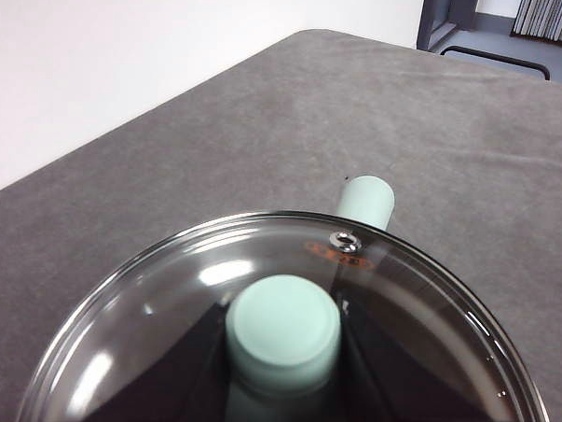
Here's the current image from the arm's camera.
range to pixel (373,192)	0.25 m
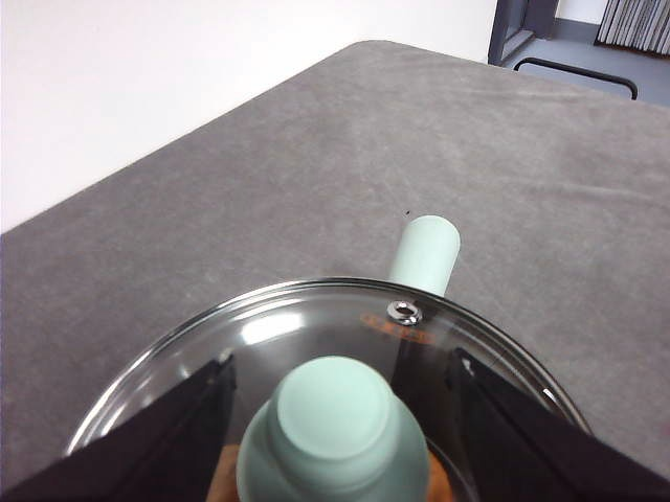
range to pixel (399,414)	0.12 m
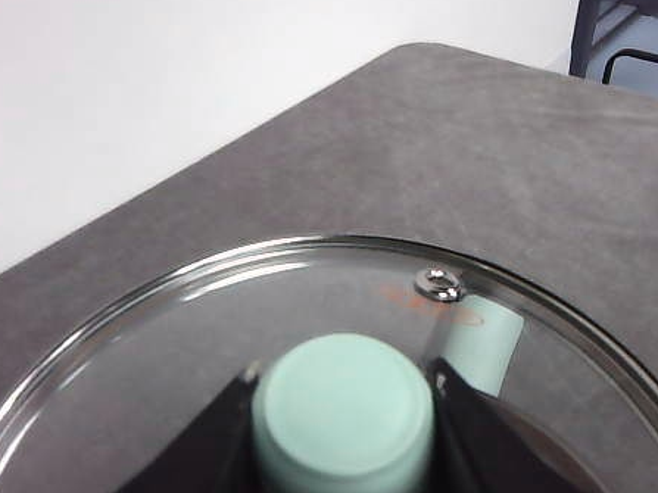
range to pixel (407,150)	0.65 m
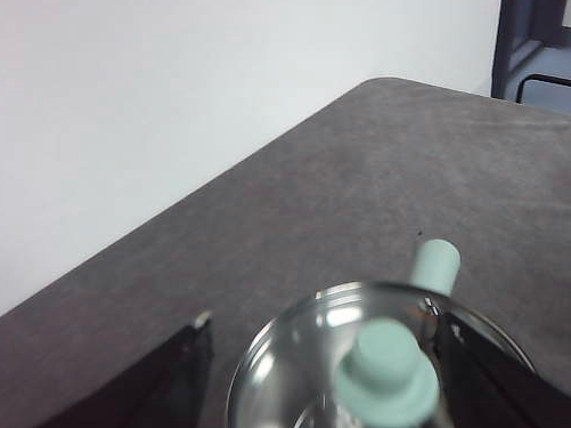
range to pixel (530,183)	0.63 m
